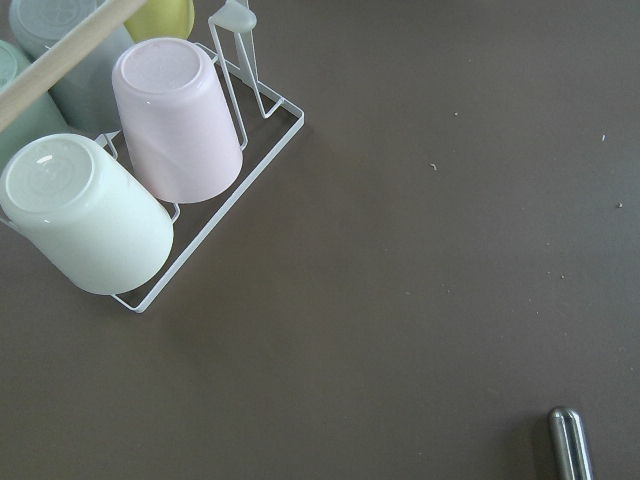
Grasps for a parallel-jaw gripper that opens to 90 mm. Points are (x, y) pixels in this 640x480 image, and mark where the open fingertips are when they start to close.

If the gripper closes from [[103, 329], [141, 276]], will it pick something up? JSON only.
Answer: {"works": true}

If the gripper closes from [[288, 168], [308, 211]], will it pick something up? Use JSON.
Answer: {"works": false, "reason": "misses"}

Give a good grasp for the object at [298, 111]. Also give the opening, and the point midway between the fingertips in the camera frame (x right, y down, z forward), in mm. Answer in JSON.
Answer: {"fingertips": [[216, 196], [242, 210]], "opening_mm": 27, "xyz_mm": [-80, -35, 410]}

